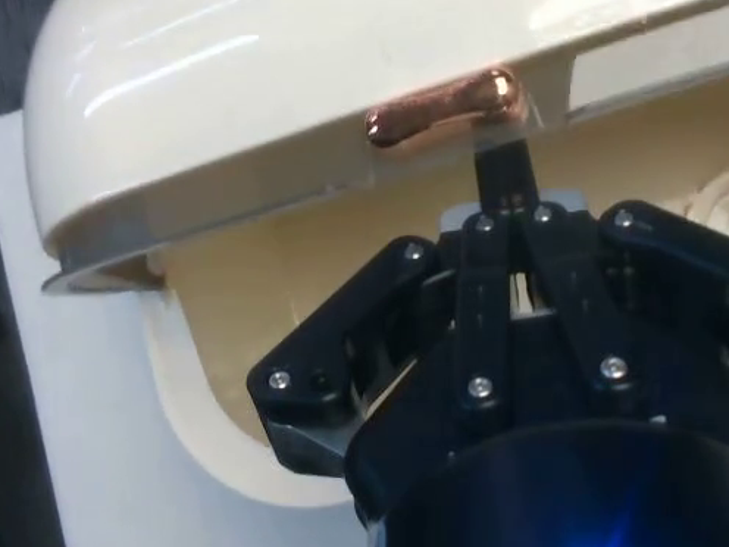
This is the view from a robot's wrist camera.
Q: Roughly how much farther back than the surface at x=587, y=166 is the surface at x=50, y=438 in centimeters?
A: 9.8
Q: Roughly how much farther back than the surface at x=85, y=155 is the surface at x=713, y=146 in centimeters?
A: 20.1
Q: Roughly how much farther back than the surface at x=58, y=100 is the surface at x=644, y=184 in centimeters?
A: 20.3
Q: How far away from the viewer does the surface at x=629, y=177 sit in centimeters?
A: 47.9
Q: How much is the distance from the surface at x=58, y=100 to the surface at x=713, y=146 in centimeters?
A: 33.6
